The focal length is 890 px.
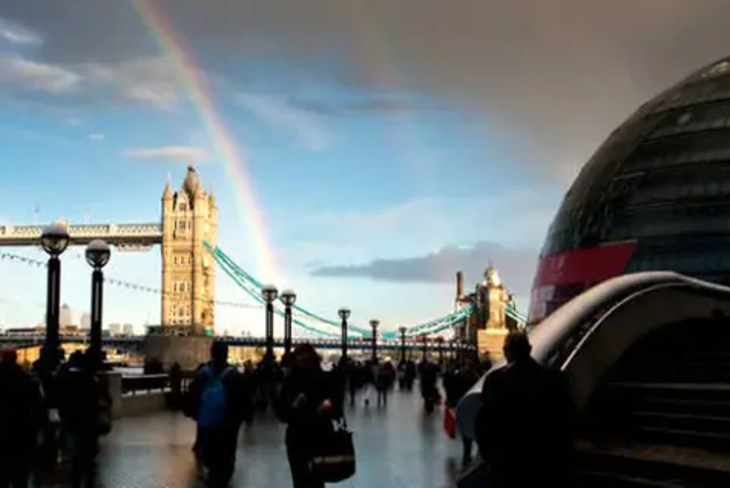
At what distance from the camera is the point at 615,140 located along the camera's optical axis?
54.1 meters

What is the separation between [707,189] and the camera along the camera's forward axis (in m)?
45.2

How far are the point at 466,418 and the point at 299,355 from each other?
1562 mm

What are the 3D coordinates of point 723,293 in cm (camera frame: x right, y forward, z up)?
(707, 1834, -100)

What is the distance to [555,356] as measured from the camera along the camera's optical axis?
9.79m

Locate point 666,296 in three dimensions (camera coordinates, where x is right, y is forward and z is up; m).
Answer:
(4.84, 14.85, -0.86)

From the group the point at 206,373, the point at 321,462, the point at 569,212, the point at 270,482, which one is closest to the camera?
the point at 321,462

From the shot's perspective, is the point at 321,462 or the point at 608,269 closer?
the point at 321,462

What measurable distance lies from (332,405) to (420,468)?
6.59 meters

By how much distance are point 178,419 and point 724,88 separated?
37.3m

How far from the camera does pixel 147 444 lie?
1692cm

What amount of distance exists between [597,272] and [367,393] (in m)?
13.9

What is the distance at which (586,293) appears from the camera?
12501mm

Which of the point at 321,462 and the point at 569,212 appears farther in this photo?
the point at 569,212

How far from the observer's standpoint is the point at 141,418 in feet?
80.7

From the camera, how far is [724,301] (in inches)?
725

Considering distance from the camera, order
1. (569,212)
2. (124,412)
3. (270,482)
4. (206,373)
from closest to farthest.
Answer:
1. (206,373)
2. (270,482)
3. (124,412)
4. (569,212)

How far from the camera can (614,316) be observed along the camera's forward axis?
11.9 meters

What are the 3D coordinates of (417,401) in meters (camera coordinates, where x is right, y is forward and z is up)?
(2.14, 36.75, -6.46)

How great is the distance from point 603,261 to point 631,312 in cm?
3586

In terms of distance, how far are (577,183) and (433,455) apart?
42323 mm

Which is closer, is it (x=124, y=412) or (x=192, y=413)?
(x=192, y=413)

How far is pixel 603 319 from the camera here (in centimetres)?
1145
